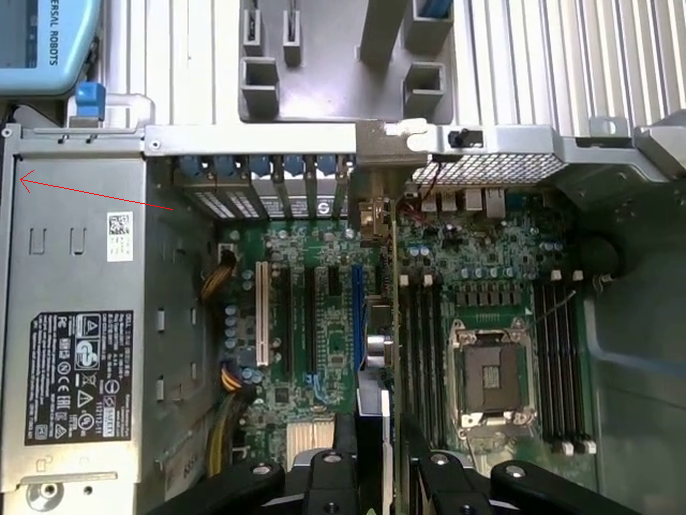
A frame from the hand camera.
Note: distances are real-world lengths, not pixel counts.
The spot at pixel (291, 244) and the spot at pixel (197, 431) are 17 cm apart.
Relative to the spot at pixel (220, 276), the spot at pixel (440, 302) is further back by 7 cm.
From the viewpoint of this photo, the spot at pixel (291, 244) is 37 cm away.
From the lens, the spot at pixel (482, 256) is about 38 cm away.
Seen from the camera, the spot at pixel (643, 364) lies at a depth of 32 cm.
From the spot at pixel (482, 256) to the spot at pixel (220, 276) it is 23 cm.
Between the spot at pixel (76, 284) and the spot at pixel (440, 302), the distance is 27 cm.
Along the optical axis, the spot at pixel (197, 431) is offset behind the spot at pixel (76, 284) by 9 cm.
